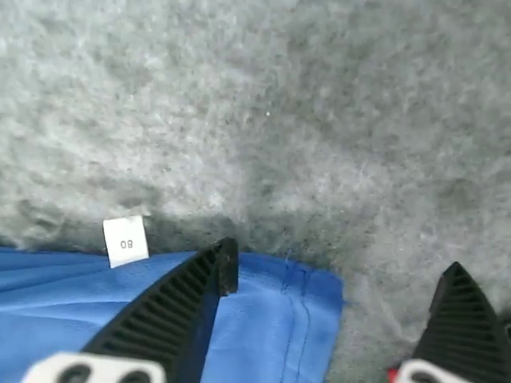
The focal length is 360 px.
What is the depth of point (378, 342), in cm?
16.6
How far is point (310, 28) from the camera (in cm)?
9.9
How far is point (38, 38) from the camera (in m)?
0.102
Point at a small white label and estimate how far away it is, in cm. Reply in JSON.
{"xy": [126, 242], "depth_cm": 13.7}
